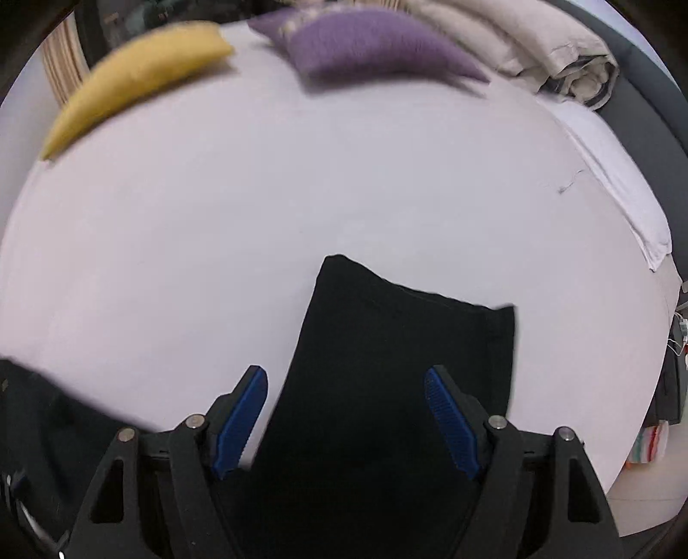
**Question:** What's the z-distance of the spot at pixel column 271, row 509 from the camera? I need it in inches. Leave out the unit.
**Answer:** 4.7

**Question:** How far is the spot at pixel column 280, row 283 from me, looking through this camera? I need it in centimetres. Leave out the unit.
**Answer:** 18.6

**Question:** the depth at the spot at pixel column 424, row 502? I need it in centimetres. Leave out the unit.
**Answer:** 13.4

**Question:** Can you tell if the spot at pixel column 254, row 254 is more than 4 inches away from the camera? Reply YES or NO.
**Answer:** YES.

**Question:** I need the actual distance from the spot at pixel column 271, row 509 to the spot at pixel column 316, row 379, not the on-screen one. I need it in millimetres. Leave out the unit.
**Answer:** 92

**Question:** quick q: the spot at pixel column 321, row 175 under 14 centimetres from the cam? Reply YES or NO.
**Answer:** NO.

